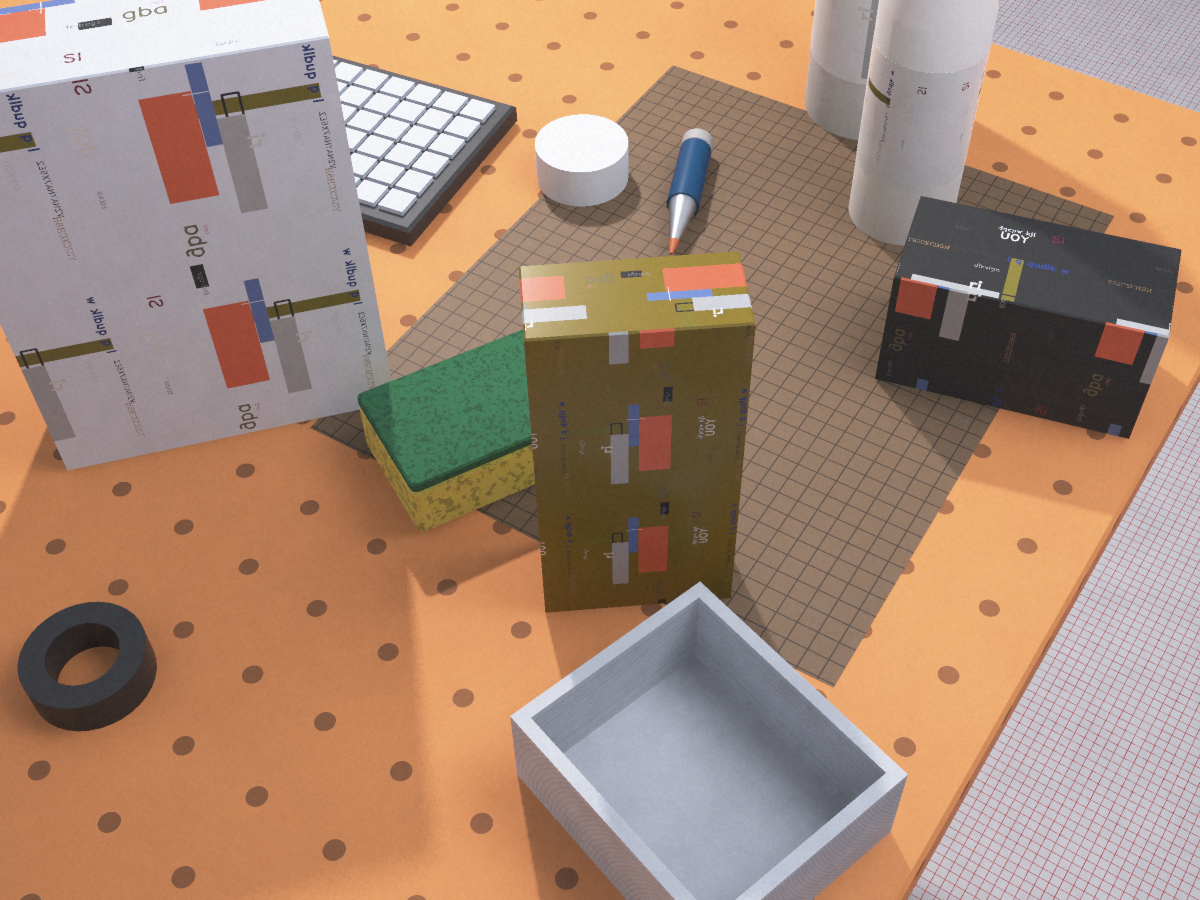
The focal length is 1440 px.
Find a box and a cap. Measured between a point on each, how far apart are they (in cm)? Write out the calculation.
Box: at (1028, 315), depth ≈ 68.4 cm
Cap: at (582, 160), depth ≈ 83.3 cm
Difference in the image plane ≈ 23.8 cm
Depth difference = 83.3 - 68.4 = 14.9 cm
Distance = √(difference in the image plane² + depth difference²) = √(23.8² + 14.9²) = 28.1 cm
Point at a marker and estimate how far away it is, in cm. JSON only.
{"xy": [688, 182], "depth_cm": 82.8}
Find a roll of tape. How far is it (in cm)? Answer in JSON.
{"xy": [101, 692], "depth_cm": 61.2}
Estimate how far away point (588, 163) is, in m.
0.831
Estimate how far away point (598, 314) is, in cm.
53.3
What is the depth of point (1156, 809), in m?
1.608
